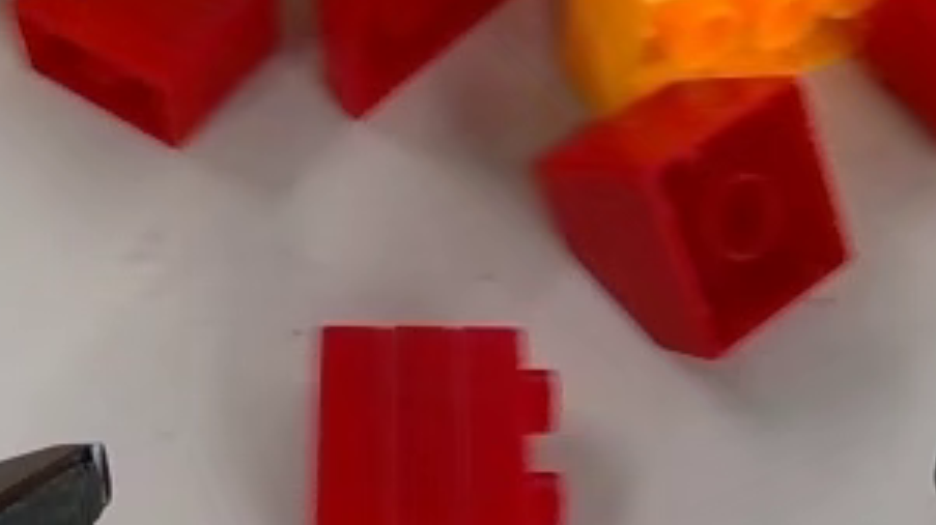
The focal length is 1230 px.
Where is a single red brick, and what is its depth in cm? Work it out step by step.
Pixel: (427, 455)
Endpoints: (315, 451), (533, 451)
Size in the image = 533 - 315 = 218 px
Actual size ≈ 2.7 cm
Distance from the camera = focal length * actual size / size in the image = 1230 * 2.7 / 218 = 15.2 cm
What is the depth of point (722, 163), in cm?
16.3
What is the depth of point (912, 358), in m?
0.178
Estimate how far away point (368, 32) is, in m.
0.179
